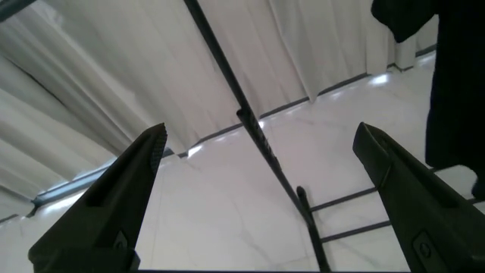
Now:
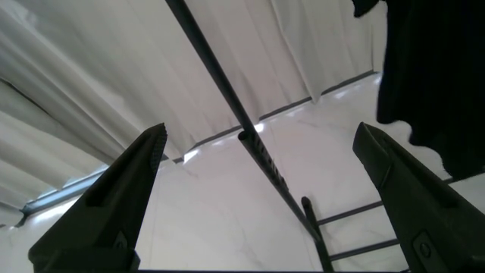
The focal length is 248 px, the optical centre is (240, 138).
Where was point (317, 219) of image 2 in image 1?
[311, 206]
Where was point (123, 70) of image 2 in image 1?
[136, 67]
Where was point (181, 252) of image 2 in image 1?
[184, 238]
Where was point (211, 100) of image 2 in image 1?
[215, 98]
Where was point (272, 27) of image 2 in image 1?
[272, 31]
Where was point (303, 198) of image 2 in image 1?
[298, 187]
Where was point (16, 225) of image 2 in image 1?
[27, 215]
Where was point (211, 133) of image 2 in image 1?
[214, 129]
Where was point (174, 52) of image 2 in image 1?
[183, 52]
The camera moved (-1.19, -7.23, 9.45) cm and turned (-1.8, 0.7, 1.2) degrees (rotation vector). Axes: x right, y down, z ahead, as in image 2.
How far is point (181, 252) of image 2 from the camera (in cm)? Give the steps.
In image 1: (184, 238)
Lens distortion: small
Corrected for the turn = (184, 238) rotated by (1.8, -0.7, -1.2) degrees = (184, 230)
Shift in y = 230 - 252 = -22 px
Pixels from centre = 230 - 138 = 92 px
Depth = (focal length * move down - pixels from centre * move ahead) / shift = (248 * (-7.23) - 92 * 9.45) / (-22) = (-1793.04 - 869.4) / (-22) = -2662.44 / (-22) = 121.0 cm
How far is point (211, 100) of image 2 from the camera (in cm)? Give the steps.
In image 1: (215, 98)
Lens distortion: small
Corrected for the turn = (215, 98) rotated by (1.8, -0.7, -1.2) degrees = (211, 90)
Shift in y = 90 - 100 = -10 px
Pixels from centre = 90 - 138 = -48 px
Depth = (focal length * move down - pixels from centre * move ahead) / shift = (248 * (-7.23) - (-48) * 9.45) / (-10) = (-1793.04 - (-453.6)) / (-10) = -1339.44 / (-10) = 133.9 cm
